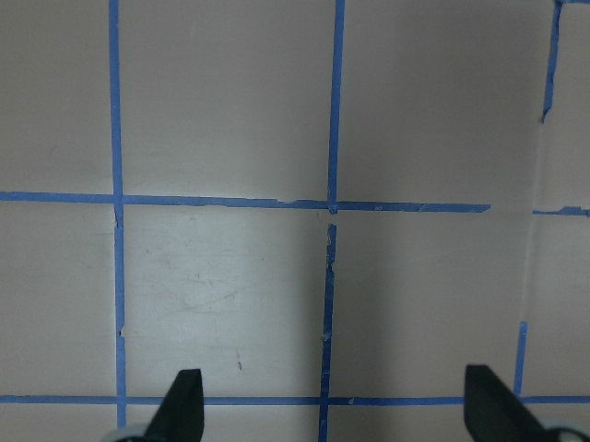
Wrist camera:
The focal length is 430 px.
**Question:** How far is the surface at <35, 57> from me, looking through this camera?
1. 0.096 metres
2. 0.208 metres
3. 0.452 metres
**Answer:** 3

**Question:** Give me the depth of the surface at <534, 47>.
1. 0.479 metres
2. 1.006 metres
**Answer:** 1

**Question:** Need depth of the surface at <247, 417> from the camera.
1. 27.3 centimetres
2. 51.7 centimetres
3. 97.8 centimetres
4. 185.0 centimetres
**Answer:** 2

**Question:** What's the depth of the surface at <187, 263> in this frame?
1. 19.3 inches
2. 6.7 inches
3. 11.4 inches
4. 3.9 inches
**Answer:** 1

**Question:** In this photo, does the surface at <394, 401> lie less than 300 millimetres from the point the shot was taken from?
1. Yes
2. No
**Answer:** 2

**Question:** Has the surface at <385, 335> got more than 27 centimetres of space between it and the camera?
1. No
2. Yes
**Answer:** 2

